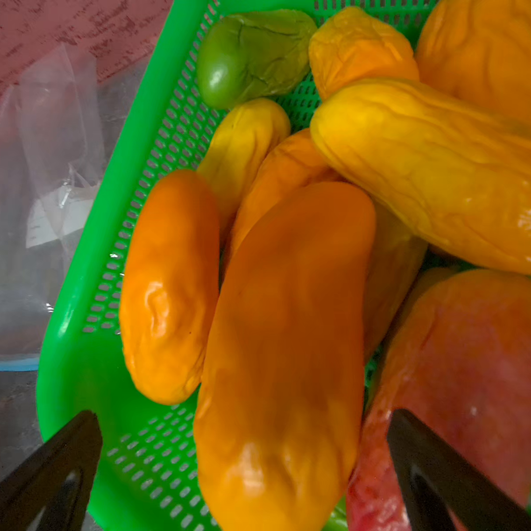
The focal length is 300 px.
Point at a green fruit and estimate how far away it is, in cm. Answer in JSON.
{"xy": [252, 55], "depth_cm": 19.6}
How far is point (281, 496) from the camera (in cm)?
11.0
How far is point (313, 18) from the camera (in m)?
0.238
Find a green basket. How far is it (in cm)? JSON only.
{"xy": [63, 345], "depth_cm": 19.2}
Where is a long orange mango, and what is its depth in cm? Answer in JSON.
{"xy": [284, 321], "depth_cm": 12.4}
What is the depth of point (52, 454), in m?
0.077
